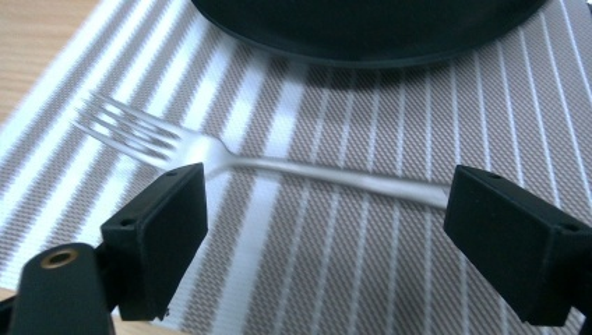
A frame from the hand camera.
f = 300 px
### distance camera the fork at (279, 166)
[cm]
13.3

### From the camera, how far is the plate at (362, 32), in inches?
6.7

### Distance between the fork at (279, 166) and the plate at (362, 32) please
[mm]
95

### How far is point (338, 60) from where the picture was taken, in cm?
13.2

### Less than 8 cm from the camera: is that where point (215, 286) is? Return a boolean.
false

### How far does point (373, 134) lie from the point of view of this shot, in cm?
14.4

